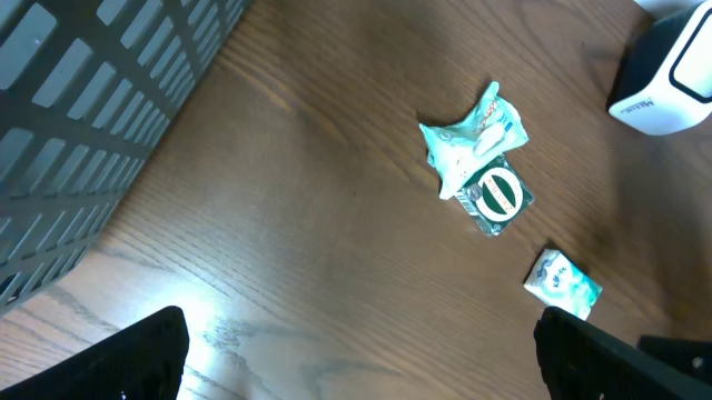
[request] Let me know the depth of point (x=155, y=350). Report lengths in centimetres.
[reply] 8.4
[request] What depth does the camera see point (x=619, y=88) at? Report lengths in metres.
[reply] 0.439
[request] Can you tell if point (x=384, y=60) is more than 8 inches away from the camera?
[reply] yes
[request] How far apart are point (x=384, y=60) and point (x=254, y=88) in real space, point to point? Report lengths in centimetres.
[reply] 13.4
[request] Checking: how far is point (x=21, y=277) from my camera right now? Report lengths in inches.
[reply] 8.1
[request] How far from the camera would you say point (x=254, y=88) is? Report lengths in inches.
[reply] 13.4
